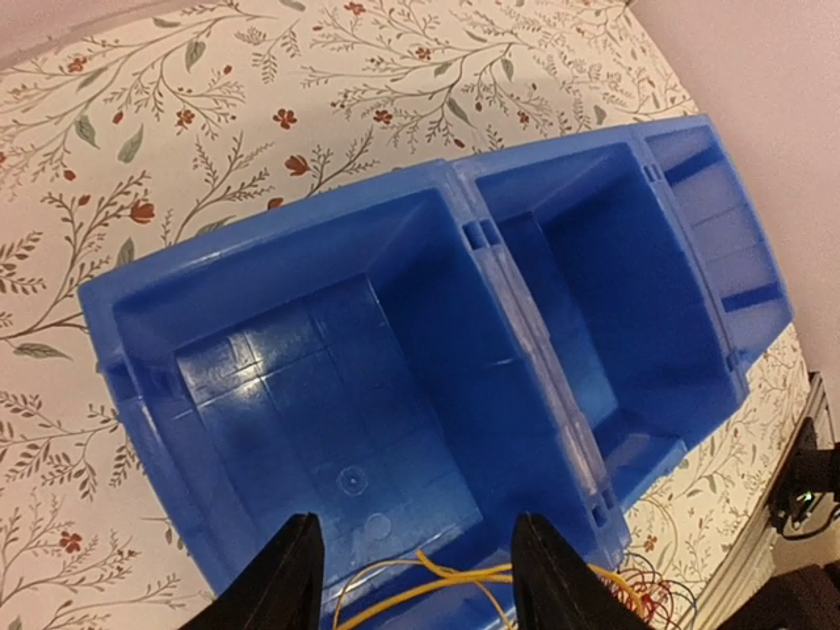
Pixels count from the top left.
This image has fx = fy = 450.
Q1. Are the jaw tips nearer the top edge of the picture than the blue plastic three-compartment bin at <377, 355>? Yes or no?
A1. No.

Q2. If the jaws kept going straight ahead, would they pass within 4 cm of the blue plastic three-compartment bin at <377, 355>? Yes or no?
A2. No

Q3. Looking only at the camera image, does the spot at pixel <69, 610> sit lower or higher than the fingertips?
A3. The spot at pixel <69, 610> is lower in the camera image.

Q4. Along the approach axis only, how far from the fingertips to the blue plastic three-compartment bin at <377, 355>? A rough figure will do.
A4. The blue plastic three-compartment bin at <377, 355> is 17 cm ahead.

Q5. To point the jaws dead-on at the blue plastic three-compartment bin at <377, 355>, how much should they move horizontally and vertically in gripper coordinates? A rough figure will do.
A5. In the gripper's frame, pointing the fingers straight at the blue plastic three-compartment bin at <377, 355> calls for a shift of 2 cm left and 5 cm down.

